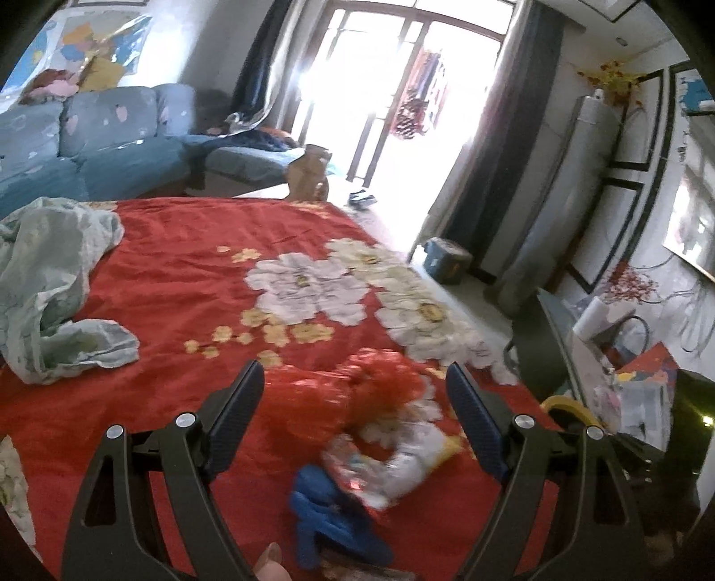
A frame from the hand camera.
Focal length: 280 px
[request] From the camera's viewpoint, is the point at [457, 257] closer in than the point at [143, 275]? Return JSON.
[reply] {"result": false}
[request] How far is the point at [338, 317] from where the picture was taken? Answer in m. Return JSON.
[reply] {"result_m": 0.32}
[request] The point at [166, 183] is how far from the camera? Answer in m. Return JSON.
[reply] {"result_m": 1.40}
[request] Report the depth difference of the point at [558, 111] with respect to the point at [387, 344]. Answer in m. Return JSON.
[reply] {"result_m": 0.97}
